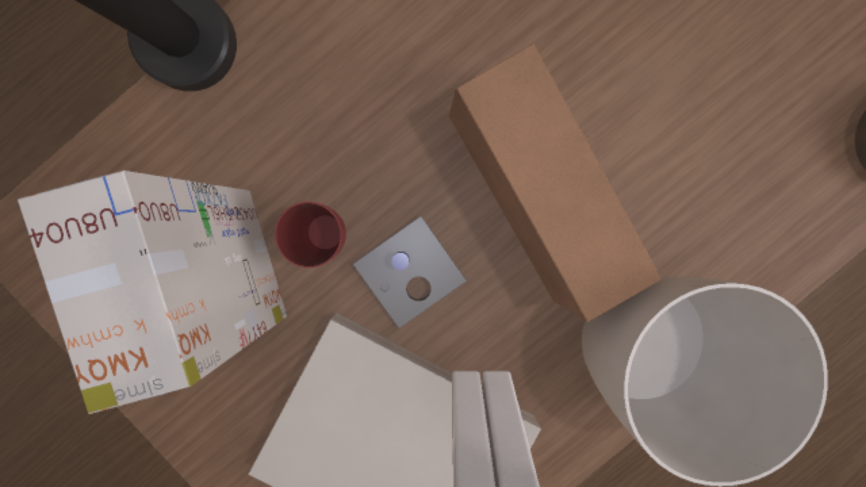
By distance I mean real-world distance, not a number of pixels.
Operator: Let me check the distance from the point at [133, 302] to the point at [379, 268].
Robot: 20.6 centimeters
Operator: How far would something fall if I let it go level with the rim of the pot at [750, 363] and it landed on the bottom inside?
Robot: 11.8 centimeters
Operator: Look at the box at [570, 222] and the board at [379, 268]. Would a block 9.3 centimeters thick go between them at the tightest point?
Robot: nope
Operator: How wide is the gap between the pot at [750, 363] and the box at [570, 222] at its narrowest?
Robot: 0.6 centimeters
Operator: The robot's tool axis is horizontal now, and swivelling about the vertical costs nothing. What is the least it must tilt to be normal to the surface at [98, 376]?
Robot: 90°
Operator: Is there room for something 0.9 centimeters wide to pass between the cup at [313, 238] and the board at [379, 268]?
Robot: yep
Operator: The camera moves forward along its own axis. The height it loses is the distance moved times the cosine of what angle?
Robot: 4°
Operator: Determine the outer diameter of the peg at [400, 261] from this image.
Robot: 1.6 centimeters
